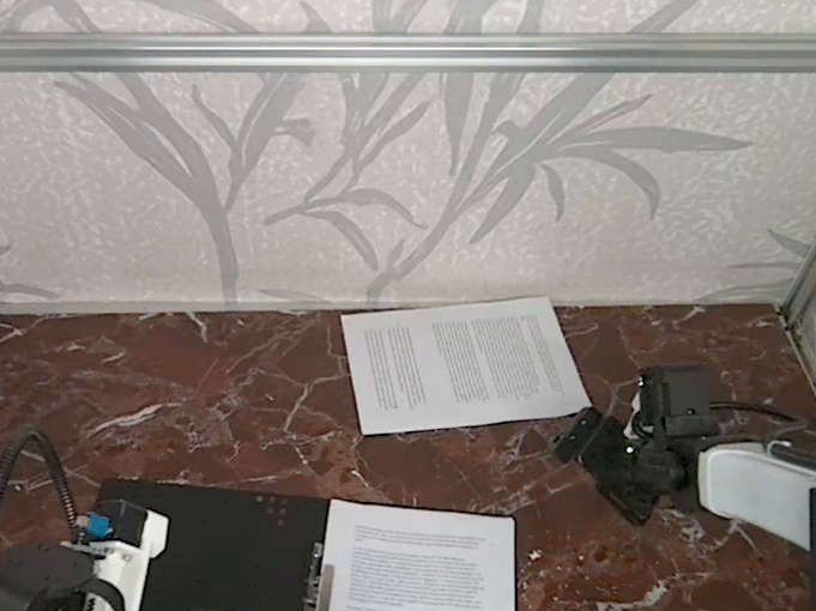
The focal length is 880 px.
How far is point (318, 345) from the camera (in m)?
1.204
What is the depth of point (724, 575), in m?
0.981
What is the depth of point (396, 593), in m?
0.961
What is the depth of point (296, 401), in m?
1.139
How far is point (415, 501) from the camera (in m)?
1.045
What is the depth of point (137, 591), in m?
0.627
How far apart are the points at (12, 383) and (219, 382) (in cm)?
27.5
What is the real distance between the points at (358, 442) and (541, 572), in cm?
27.0
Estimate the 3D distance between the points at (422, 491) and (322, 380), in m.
0.212
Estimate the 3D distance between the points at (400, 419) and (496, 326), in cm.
21.4
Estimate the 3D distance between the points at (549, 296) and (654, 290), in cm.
15.8
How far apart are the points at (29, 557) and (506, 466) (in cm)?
66.4
